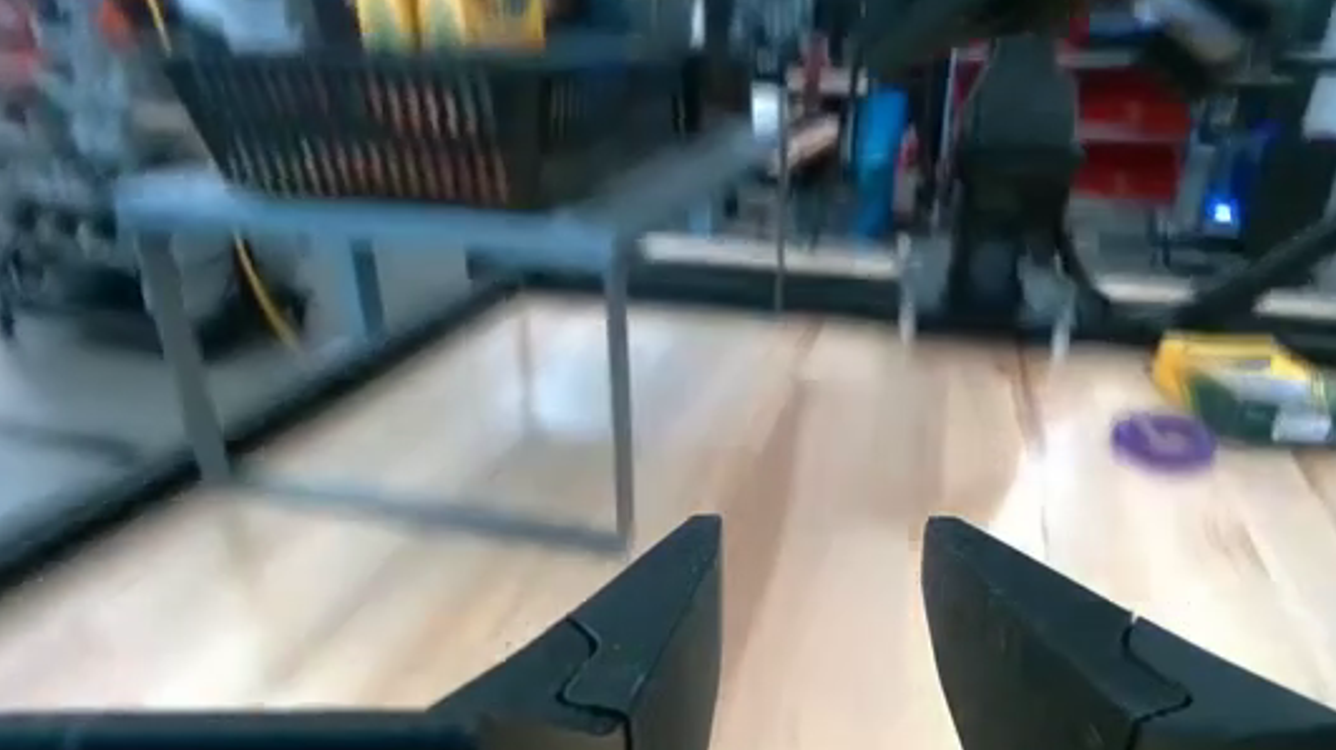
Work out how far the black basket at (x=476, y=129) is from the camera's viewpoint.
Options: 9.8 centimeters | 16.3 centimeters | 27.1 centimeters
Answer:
27.1 centimeters
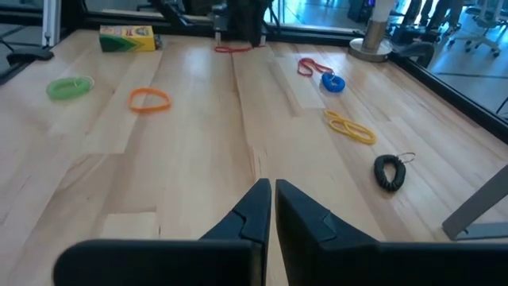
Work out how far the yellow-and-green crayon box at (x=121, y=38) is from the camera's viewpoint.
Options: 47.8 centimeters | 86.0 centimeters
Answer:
47.8 centimeters
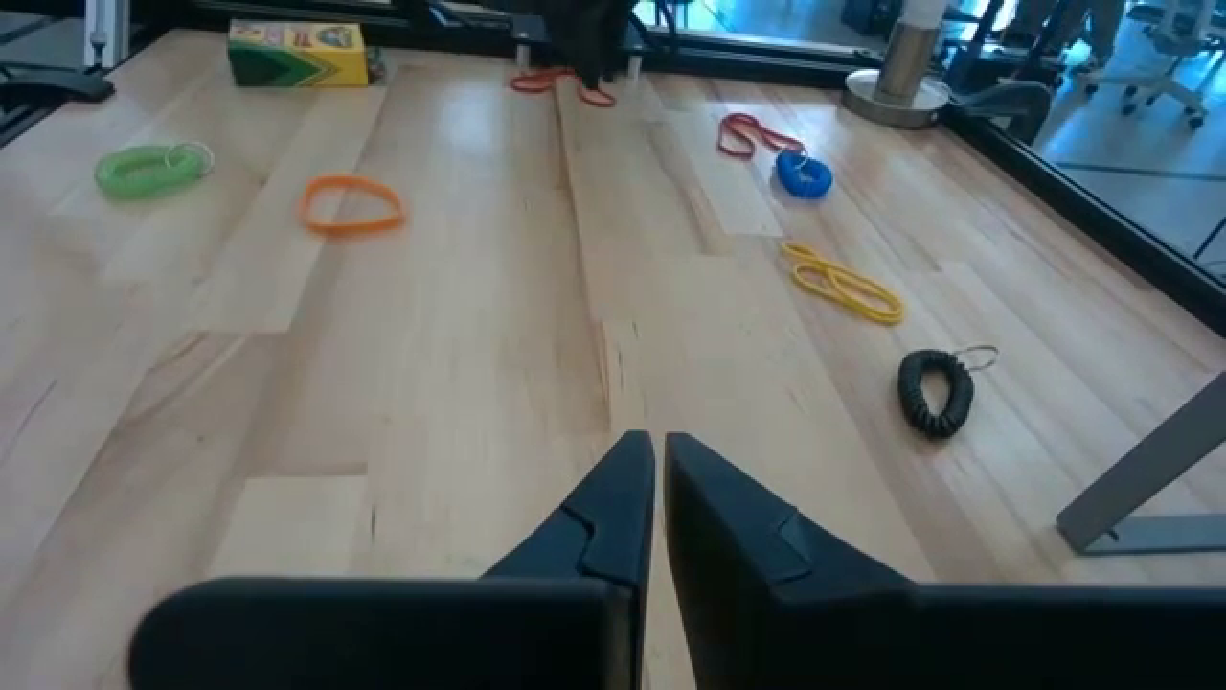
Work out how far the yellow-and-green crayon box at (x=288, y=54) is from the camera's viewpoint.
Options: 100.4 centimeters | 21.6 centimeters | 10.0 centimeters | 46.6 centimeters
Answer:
46.6 centimeters
